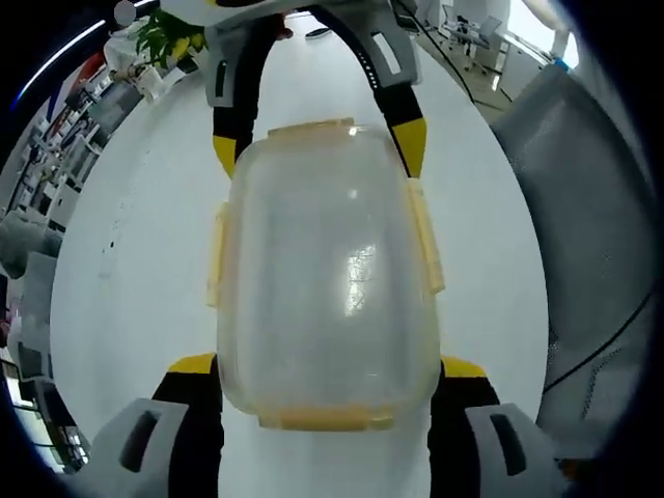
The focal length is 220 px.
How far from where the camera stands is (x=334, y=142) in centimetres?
12.8

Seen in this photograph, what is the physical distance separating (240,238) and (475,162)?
0.832 ft

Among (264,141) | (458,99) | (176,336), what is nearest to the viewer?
(264,141)

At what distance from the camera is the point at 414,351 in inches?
3.30

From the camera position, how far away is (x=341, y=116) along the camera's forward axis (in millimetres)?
239

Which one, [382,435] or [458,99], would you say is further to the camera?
[458,99]

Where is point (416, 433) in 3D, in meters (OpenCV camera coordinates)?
(0.071, 0.142, 0.124)

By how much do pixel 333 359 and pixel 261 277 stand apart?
5.2cm

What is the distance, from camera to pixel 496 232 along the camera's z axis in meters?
0.167

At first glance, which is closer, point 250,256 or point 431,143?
point 250,256

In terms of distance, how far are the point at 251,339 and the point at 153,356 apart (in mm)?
196

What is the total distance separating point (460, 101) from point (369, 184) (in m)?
0.304

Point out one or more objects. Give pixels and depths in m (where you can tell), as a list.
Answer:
- grey chair (581, 208)
- potted plant (166, 42)
- white round table (136, 239)
- clear plastic food container (327, 270)
- end latch (311, 418): 0.078 m

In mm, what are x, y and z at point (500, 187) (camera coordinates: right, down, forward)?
(193, -79, 181)

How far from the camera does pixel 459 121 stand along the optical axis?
218mm

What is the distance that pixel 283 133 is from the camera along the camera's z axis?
0.425 feet

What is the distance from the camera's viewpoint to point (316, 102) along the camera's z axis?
0.258m

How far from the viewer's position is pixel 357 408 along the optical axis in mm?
77
